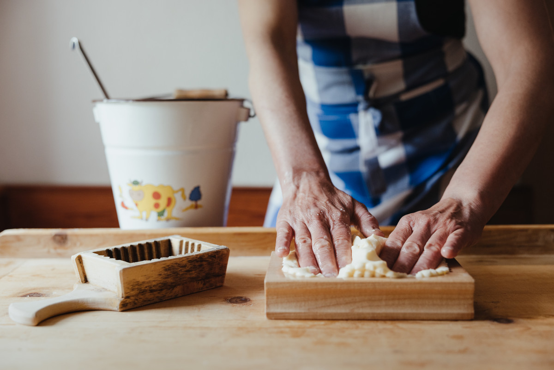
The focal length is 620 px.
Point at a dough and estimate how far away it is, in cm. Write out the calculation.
Pixel: (362, 264)
Edge pixels: (283, 262), (446, 266)
Size in the image = √((446 − 283)² + (266 − 262)²) = 163 px
Real size ≈ 21.4 cm
Distance = focal length × real size ÷ size in the image = 620 × 21.4 ÷ 163 = 81.4 cm
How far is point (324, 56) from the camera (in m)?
1.335
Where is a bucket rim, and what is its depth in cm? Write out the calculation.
Pixel: (166, 100)
Edge pixels: (92, 101), (244, 100)
Size in the image = √((244 − 92)² + (101 − 100)²) = 152 px
Real size ≈ 27.4 cm
Distance = focal length × real size ÷ size in the image = 620 × 27.4 ÷ 152 = 111.8 cm
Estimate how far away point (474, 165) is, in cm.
98.4
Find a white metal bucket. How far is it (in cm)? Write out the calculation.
Pixel: (171, 159)
Edge pixels: (104, 144), (230, 174)
Size in the image = √((230 − 104)² + (174 − 144)²) = 130 px
Real size ≈ 24.7 cm
Distance = focal length × real size ÷ size in the image = 620 × 24.7 ÷ 130 = 117.8 cm
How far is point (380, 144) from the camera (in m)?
1.350
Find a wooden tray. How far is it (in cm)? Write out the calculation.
Pixel: (370, 297)
Edge pixels: (265, 295), (471, 297)
Size in the image = √((471 − 265)² + (297 − 295)²) = 206 px
Real size ≈ 26.3 cm
Distance = focal length × real size ÷ size in the image = 620 × 26.3 ÷ 206 = 79.2 cm
